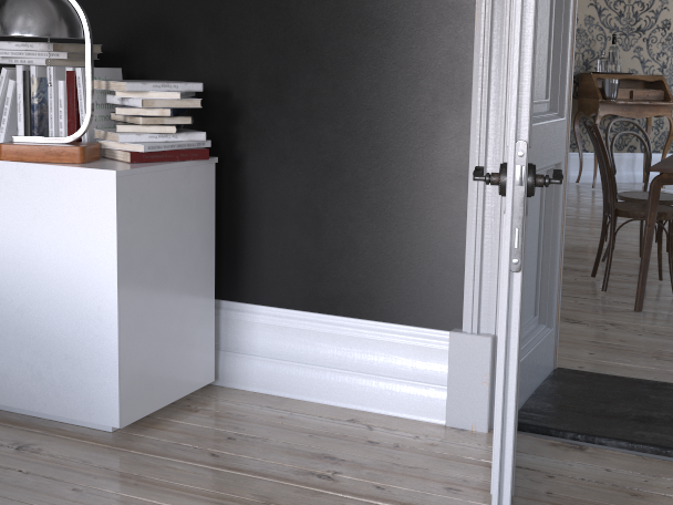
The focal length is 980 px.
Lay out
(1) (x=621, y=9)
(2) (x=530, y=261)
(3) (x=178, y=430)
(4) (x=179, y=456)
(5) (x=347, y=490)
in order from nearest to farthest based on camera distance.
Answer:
(5) (x=347, y=490)
(4) (x=179, y=456)
(3) (x=178, y=430)
(2) (x=530, y=261)
(1) (x=621, y=9)

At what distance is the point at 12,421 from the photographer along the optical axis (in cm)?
346

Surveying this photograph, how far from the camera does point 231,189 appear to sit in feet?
12.2

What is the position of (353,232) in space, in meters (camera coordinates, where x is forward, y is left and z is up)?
(3.52, -0.06, 0.07)

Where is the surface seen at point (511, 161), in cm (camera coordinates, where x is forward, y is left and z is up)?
(215, -39, 20)

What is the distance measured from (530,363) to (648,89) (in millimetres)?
7404

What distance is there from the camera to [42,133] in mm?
3608

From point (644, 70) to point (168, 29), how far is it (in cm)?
802

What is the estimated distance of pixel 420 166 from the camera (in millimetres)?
3364

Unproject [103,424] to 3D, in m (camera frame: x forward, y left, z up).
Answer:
(3.30, 0.75, -0.56)

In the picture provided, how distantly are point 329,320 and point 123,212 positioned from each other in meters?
0.87

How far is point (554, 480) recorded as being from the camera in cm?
299

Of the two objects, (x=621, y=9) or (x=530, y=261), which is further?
(x=621, y=9)

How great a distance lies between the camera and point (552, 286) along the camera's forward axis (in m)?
3.86

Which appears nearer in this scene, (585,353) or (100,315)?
(100,315)

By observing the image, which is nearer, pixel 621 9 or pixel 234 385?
pixel 234 385

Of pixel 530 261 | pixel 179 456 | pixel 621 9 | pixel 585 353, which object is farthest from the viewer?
pixel 621 9

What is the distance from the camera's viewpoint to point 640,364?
13.5 ft

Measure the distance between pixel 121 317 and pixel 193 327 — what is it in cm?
42

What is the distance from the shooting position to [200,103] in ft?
12.2

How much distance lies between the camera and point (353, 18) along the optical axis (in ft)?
11.1

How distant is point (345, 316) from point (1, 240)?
1193mm

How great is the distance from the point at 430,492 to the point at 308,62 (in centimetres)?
154
